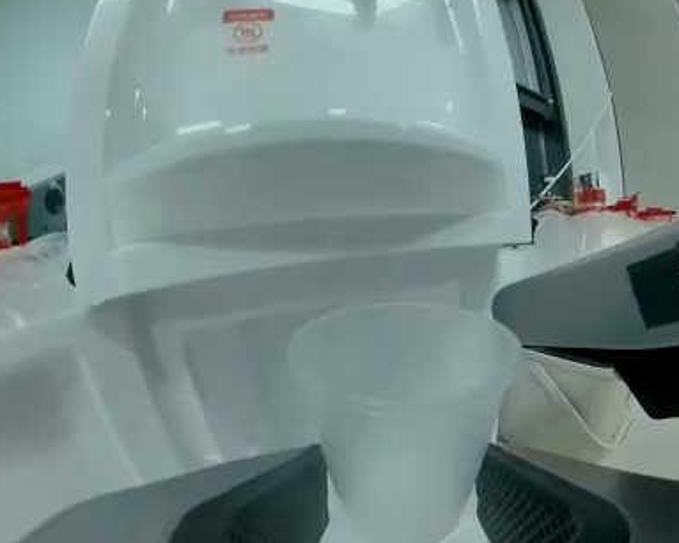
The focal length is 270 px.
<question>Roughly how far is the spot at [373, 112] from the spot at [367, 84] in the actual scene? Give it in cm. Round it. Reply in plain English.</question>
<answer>Roughly 2 cm.</answer>
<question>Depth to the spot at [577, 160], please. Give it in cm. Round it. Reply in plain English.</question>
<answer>Looks like 91 cm.</answer>
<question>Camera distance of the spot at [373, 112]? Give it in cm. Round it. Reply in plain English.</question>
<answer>About 17 cm from the camera.</answer>
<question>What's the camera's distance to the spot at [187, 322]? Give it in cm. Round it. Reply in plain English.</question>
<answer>I'd estimate 17 cm.</answer>
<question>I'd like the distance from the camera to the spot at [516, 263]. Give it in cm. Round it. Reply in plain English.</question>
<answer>Somewhere near 55 cm.</answer>
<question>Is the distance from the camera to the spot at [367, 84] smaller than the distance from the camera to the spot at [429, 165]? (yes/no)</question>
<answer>no</answer>
